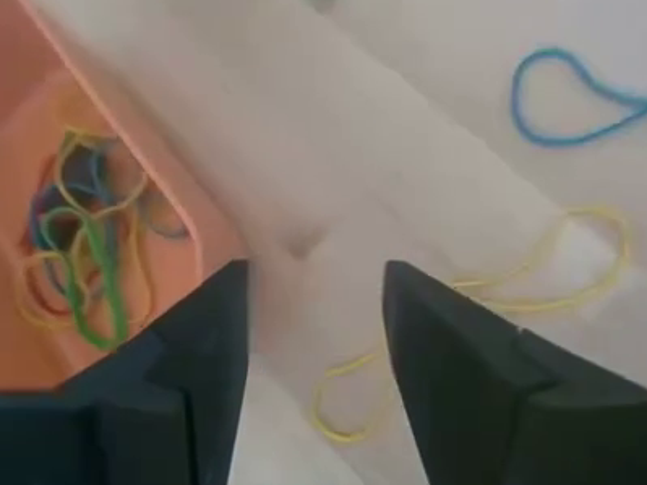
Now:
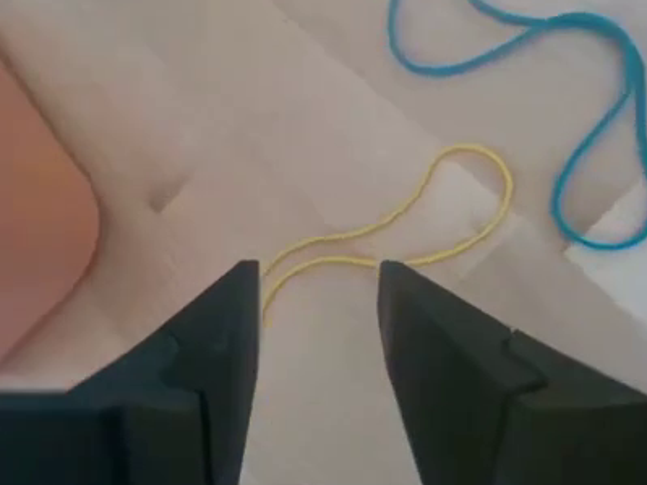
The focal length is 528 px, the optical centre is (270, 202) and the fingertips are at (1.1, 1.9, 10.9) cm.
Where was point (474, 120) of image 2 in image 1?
[593, 186]
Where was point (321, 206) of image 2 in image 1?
[451, 258]
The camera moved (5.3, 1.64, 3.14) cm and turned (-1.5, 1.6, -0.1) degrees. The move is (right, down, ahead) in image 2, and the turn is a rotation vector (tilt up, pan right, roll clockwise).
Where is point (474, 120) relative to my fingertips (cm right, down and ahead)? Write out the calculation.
In image 1: (593, 186)
Lens distortion: small
Without the rotation = (593, 186) rotated by (1.5, -1.6, 0.1) degrees = (573, 173)
Shift in x = 573 - 474 = 99 px
Pixels from centre = 573 - 270 = 303 px
Depth = (focal length * move right - pixels from centre * move ahead) / shift = (528 * 5.3 - 303 * 3.14) / 99 = (2798.4 - 951.42) / 99 = 1846.98 / 99 = 18.7 cm
Right of the camera = (x - centre x) * depth / focal length = (474 - 270) * 18.7 / 528 = 7.2 cm
Down from the camera = (y - centre y) * depth / focal length = (120 - 202) * 18.7 / 528 = -2.9 cm
Offset = (right, down, depth) - fingertips = (7.2, -2.9, 18.7) - (1.1, 1.9, 10.9) = (6.1, -4.8, 7.8) cm
Would closing now pinch that exact spot? no
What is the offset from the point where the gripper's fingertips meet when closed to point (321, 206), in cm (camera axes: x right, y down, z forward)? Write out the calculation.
In image 1: (451, 258)
Lens distortion: small
Without the rotation = (451, 258) rotated by (1.5, -1.6, 0.1) degrees = (434, 244)
Shift in x = 434 - 321 = 113 px
Pixels from centre = 434 - 270 = 164 px
Depth = (focal length * move right - pixels from centre * move ahead) / shift = (528 * 5.3 - 164 * 3.14) / 113 = (2798.4 - 514.96) / 113 = 2283.44 / 113 = 20.2 cm
Right of the camera = (x - centre x) * depth / focal length = (321 - 270) * 20.2 / 528 = 2.0 cm
Down from the camera = (y - centre y) * depth / focal length = (206 - 202) * 20.2 / 528 = 0.2 cm
Offset = (right, down, depth) - fingertips = (2.0, 0.2, 20.2) - (1.1, 1.9, 10.9) = (0.9, -1.7, 9.3) cm
Would closing now pinch that exact spot? no
